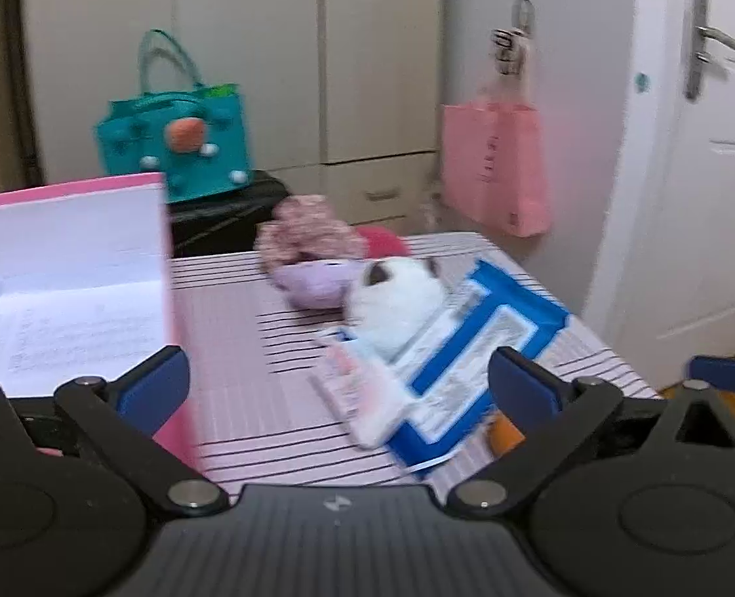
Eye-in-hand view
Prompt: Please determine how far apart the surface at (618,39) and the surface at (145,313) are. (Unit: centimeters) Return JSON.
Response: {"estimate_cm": 81.4}

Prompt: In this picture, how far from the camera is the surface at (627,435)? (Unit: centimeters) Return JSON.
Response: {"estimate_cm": 8.3}

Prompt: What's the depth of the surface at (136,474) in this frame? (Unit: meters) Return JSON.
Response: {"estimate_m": 0.062}

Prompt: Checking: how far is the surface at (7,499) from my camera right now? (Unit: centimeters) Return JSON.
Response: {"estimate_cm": 4.7}

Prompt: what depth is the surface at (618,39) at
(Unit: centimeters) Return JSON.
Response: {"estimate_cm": 66.7}

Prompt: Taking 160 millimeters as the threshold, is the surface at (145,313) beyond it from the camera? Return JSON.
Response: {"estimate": true}

